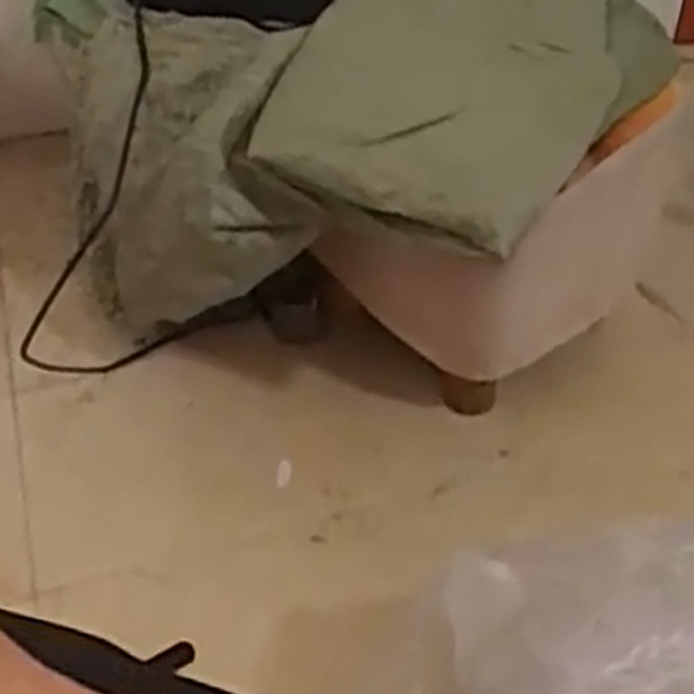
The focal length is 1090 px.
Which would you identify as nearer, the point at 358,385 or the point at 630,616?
the point at 630,616

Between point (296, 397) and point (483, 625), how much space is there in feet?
1.20

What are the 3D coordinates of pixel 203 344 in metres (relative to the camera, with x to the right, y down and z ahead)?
(-0.131, -0.003, 1.014)

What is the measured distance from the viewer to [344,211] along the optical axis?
2.563 feet

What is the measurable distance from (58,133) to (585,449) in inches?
24.80

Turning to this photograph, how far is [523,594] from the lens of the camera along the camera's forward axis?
63.4 centimetres

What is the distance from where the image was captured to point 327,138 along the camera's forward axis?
0.77m

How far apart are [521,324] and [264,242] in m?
0.20

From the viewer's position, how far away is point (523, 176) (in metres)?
0.77

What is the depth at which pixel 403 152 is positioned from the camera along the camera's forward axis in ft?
2.52

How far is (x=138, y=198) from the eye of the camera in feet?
2.82

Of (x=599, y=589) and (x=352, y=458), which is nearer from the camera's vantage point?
(x=599, y=589)

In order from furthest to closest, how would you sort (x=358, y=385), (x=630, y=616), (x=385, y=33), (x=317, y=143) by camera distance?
(x=358, y=385) → (x=385, y=33) → (x=317, y=143) → (x=630, y=616)

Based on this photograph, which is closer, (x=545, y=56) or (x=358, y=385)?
(x=545, y=56)

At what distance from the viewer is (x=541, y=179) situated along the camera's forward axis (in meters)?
0.77

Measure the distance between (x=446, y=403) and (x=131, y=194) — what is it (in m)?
0.32

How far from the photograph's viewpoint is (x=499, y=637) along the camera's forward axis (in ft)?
2.06

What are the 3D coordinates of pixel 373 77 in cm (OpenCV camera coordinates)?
(1.9, -20.2, 80.5)

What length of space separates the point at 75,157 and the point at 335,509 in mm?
357

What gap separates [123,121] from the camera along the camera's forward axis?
87.3cm

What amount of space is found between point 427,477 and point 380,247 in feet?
0.66

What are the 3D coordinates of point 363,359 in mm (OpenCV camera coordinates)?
(15, 11, 976)

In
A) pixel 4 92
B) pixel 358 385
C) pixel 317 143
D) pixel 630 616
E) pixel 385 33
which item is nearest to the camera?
pixel 630 616
